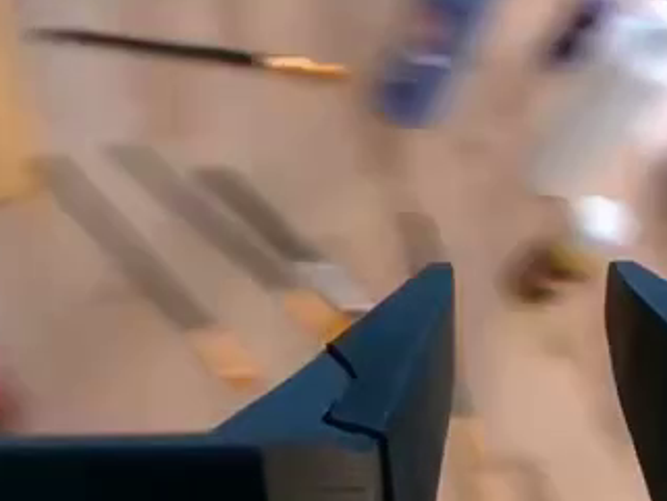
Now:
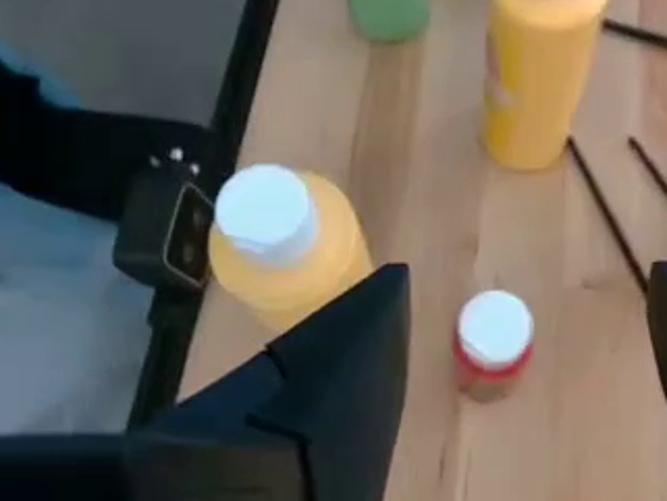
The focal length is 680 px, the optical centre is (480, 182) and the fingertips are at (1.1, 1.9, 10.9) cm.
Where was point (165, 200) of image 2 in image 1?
out of view
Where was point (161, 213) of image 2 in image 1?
out of view
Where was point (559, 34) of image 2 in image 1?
out of view
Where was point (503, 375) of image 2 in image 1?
out of view
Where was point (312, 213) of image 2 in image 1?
out of view
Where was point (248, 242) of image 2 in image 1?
out of view
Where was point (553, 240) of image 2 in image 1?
[44, 267]
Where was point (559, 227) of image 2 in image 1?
[49, 252]
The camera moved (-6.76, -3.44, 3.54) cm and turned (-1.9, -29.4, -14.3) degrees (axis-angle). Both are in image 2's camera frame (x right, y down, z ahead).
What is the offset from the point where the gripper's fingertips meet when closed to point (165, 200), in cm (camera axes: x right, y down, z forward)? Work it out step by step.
Match in image 1: out of view, so can't triangulate
Depth ≈ 31.7 cm
Right of the camera = (x − centre x) × depth ÷ focal length = (165 − 480) × 31.7 ÷ 680 = -14.7 cm
Down from the camera = (y − centre y) × depth ÷ focal length = (200 − 182) × 31.7 ÷ 680 = 0.8 cm
From the fingertips = (right, down, depth) − fingertips = (-14.7, 0.8, 31.7) − (1.1, 1.9, 10.9) = (-15.8, -1.1, 20.8) cm
Is that point where the fingertips would close? no
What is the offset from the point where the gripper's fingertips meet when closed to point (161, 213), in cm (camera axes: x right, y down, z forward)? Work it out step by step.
Match in image 1: out of view, so can't triangulate
Depth ≈ 31.4 cm
Right of the camera ≈ -14.9 cm
Down from the camera ≈ 1.4 cm
From the fingertips = (right, down, depth) − fingertips = (-14.9, 1.4, 31.4) − (1.1, 1.9, 10.9) = (-16.0, -0.5, 20.5) cm
Is that point where the fingertips would close? no
